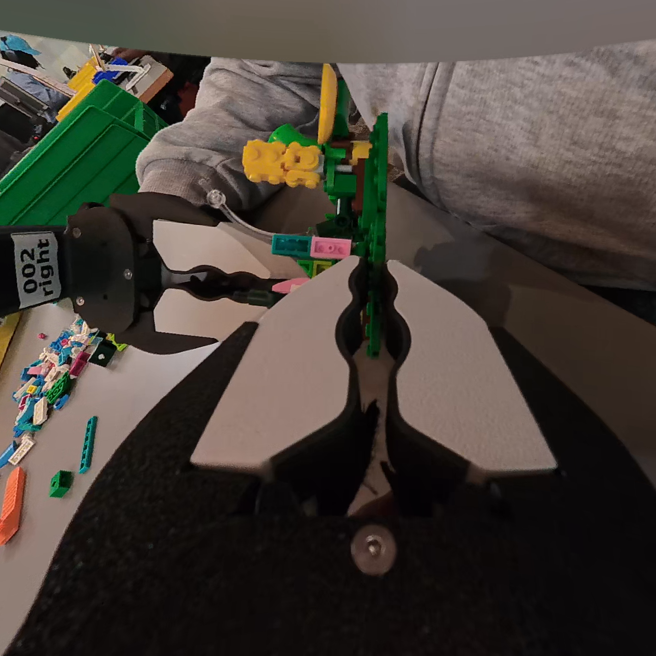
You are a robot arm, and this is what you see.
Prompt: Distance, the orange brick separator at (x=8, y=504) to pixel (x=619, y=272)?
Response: 47.1 cm

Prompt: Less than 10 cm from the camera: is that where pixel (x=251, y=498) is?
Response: Yep

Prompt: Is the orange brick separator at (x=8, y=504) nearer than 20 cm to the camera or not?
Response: Nope

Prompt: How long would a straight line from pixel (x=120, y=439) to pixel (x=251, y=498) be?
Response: 29.0 cm

